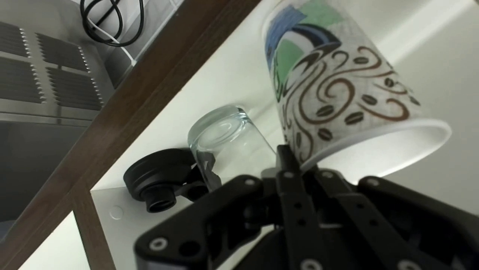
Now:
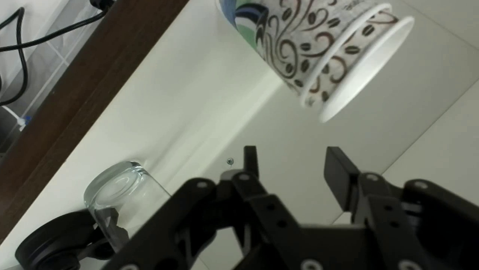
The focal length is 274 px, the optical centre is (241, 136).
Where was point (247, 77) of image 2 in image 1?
[382, 28]
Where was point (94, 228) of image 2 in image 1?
[191, 168]
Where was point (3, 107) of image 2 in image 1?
[121, 48]
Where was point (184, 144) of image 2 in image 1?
hidden
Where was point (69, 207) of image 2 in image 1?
[173, 143]
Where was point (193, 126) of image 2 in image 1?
hidden
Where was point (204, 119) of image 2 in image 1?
hidden
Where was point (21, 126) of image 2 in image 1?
[133, 66]
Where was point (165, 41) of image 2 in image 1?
out of view
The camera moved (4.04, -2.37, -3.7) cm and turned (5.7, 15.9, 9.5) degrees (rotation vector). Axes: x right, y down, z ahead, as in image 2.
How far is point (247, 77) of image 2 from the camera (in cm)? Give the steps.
Match in image 1: (382, 28)
Lens distortion: small
Without the rotation = (382, 28) rotated by (-5.7, -15.9, -9.5) degrees = (278, 53)
Parallax in x = 278 - 247 = 31 px
Pixels from centre = 278 - 241 = 37 px
Depth = (focal length * move right - pixels from centre * move ahead) / parallax = (274 * 4.04 - 37 * (-3.7)) / 31 = (1106.96 - (-136.9)) / 31 = 1243.86 / 31 = 40.1 cm
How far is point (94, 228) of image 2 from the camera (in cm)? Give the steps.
Match in image 1: (191, 168)
Lens distortion: small
Without the rotation = (191, 168) rotated by (-5.7, -15.9, -9.5) degrees = (114, 216)
Parallax in x = 114 - 94 = 20 px
Pixels from centre = 114 - 241 = -127 px
Depth = (focal length * move right - pixels from centre * move ahead) / parallax = (274 * 4.04 - (-127) * (-3.7)) / 20 = (1106.96 - 469.9) / 20 = 637.06 / 20 = 31.9 cm
